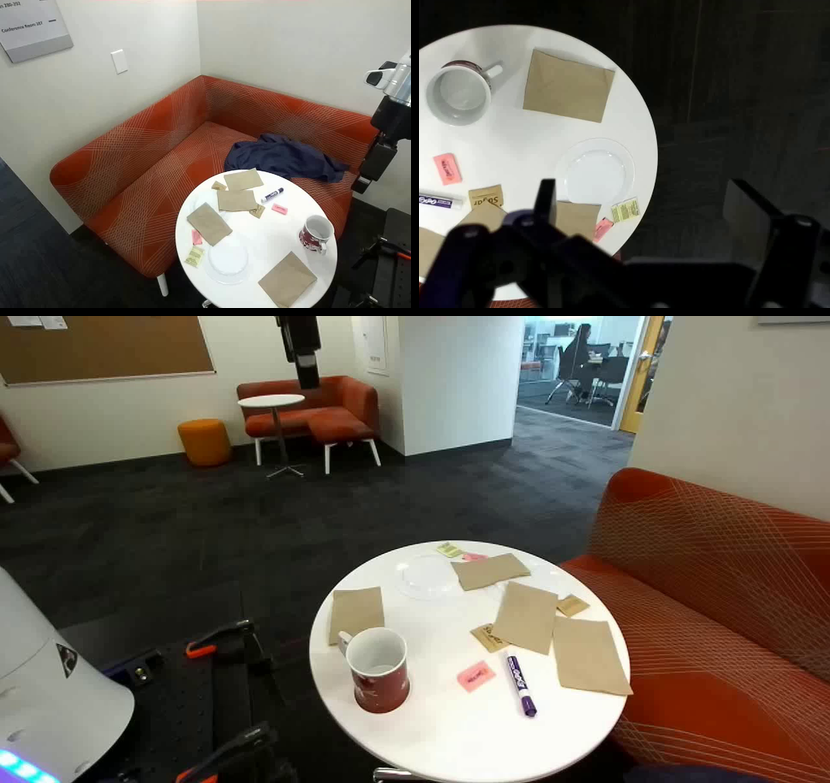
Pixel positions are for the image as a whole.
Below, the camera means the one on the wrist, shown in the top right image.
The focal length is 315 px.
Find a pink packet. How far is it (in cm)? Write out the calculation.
Position in the image: (447, 168)
Endpoints: (442, 154), (453, 184)
Apparent size = √((453 - 442)² + (184 - 154)²) = 32 px
Actual size ≈ 6.3 cm
Distance = focal length · actual size / apparent size = 315 · 6.3 / 32 = 62.0 cm
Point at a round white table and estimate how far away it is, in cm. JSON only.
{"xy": [518, 141], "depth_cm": 60.8}
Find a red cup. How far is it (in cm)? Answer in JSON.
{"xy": [459, 96], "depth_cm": 53.6}
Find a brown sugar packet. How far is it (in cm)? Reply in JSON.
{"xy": [486, 196], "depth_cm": 63.5}
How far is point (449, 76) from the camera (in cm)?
52.7
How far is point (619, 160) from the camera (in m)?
0.68
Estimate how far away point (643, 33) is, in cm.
121.0
